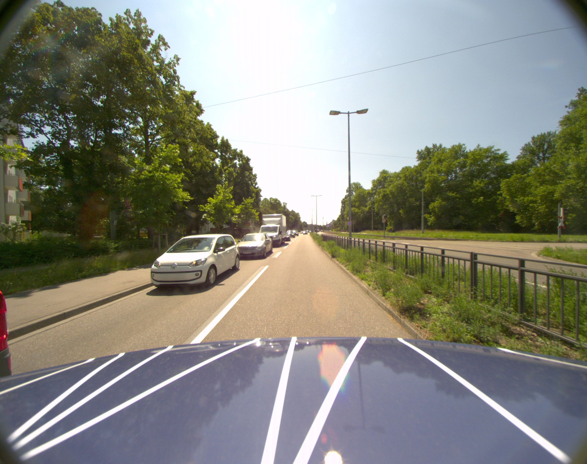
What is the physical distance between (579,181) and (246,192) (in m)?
49.5

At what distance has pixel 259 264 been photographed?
10.2 metres

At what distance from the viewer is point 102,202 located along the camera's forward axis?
39.1 ft

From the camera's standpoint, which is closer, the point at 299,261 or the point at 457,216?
the point at 299,261

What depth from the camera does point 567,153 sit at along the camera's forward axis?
1358 inches

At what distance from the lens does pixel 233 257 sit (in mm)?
7835

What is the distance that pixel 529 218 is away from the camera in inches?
1399

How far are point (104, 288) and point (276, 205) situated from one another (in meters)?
59.2

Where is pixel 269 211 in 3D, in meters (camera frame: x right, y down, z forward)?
(-7.33, -6.68, 59.13)

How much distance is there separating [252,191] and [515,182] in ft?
157

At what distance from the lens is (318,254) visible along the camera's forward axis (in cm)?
1378

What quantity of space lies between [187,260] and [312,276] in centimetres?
405

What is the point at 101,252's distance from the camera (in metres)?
11.9

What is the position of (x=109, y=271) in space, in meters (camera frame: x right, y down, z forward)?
(-6.89, 1.40, 7.65)

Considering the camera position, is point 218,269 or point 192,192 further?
point 192,192

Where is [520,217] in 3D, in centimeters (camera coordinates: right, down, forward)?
(3945, -295, 3599)

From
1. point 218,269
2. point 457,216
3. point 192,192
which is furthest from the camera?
point 457,216

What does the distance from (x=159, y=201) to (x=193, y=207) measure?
45.9 ft

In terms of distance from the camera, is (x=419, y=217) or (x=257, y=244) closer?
(x=257, y=244)

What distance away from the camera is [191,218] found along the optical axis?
2648 centimetres

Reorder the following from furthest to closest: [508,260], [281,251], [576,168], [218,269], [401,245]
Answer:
[576,168] → [401,245] → [281,251] → [508,260] → [218,269]

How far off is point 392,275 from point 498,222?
207 ft

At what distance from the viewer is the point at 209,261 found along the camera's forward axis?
593cm
